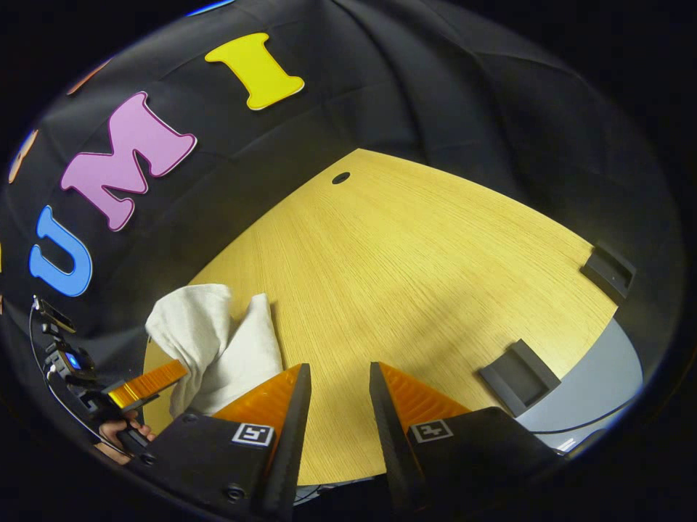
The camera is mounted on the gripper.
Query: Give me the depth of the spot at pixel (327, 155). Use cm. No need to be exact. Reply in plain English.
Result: Close to 67 cm.
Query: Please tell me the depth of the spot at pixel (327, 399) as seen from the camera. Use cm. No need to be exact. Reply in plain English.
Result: Approximately 24 cm.
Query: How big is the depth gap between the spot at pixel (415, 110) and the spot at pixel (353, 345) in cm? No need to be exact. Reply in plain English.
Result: Close to 27 cm.
